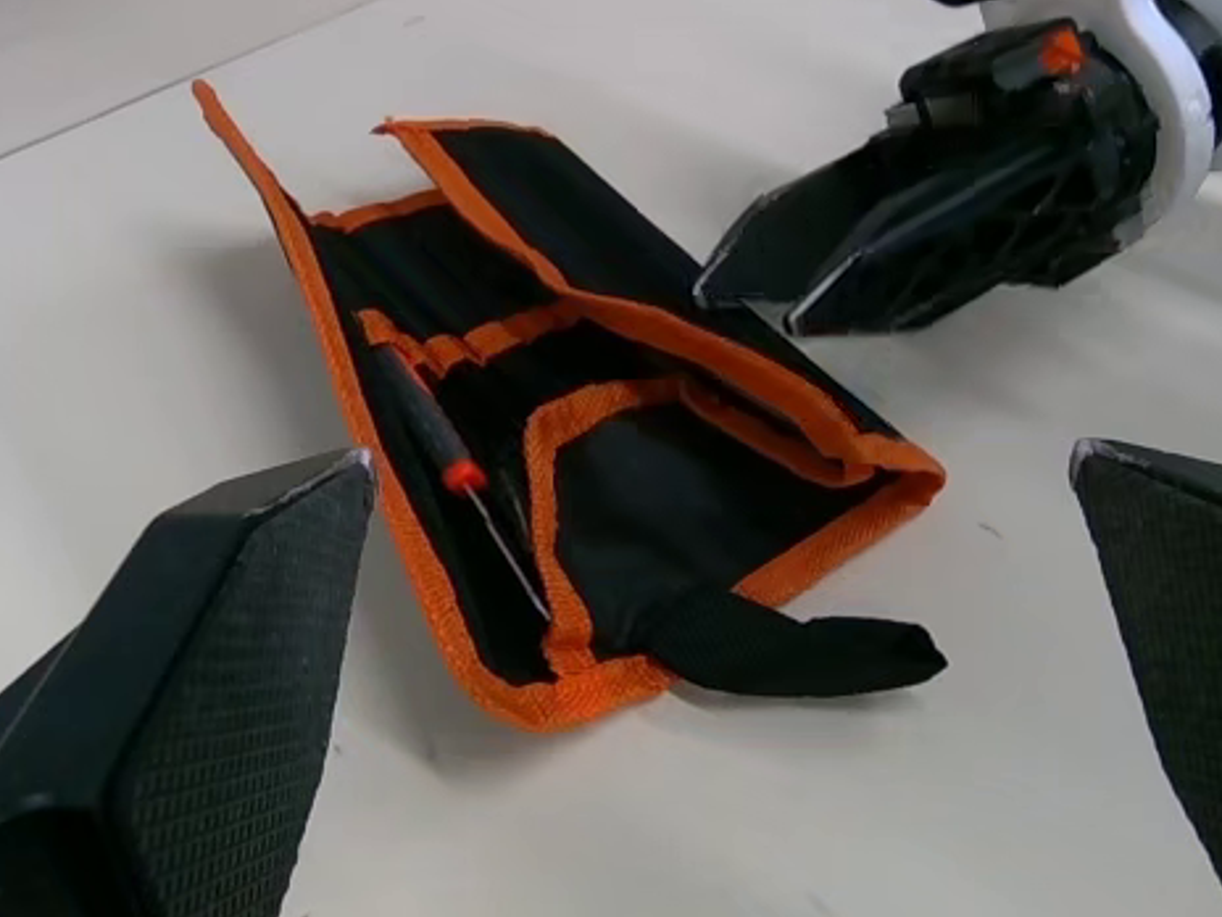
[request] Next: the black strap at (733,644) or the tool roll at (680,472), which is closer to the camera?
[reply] the black strap
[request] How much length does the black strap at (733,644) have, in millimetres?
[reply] approximately 58 millimetres
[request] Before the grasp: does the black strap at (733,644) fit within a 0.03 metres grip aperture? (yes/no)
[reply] yes
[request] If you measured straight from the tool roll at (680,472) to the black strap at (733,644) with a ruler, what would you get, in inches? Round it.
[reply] approximately 2 inches
